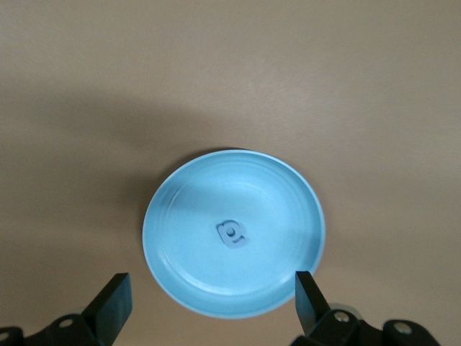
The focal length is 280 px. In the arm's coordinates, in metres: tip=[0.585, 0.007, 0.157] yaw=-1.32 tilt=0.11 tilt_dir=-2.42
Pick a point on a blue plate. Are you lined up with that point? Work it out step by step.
Blue plate: at (234, 223)
Spot straight below the gripper: (214, 200)
Error right in the image ≈ 0.021 m
Error up in the image ≈ -0.026 m
Image right, in the arm's axes = (cos(yaw), sin(yaw)) = (cos(-1.32), sin(-1.32)) = (0.248, -0.969)
Image up, in the arm's axes = (-sin(yaw), cos(yaw)) = (0.969, 0.248)
Move = error right × image right + error up × image up = 0.021 × (0.248, -0.969) + (-0.026) × (0.969, 0.248) = (-0.020, -0.027) m
Target = tip + move = (0.585, 0.007) + (-0.020, -0.027) = (0.565, -0.020) m
Distance to move = √((-0.020)² + (-0.027)²) = 0.034 m
Lined up (within 0.02 m)? 0.034 ≥ 0.02, so no
